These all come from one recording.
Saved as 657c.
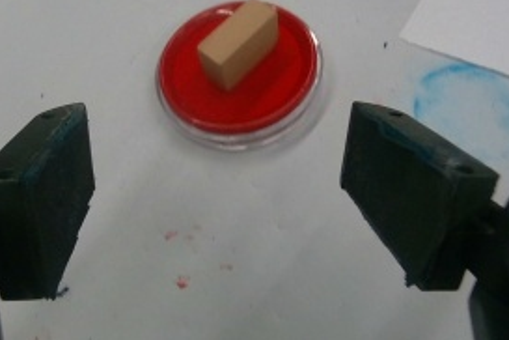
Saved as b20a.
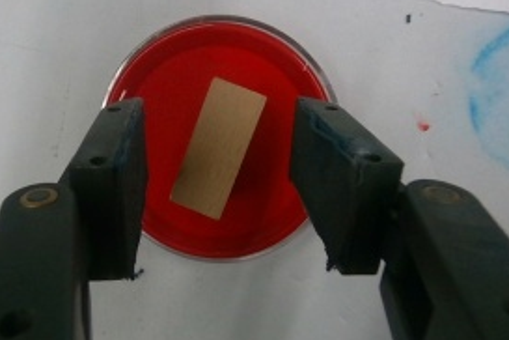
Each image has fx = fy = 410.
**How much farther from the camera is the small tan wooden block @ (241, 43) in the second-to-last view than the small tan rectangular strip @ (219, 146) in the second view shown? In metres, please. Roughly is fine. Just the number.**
0.06

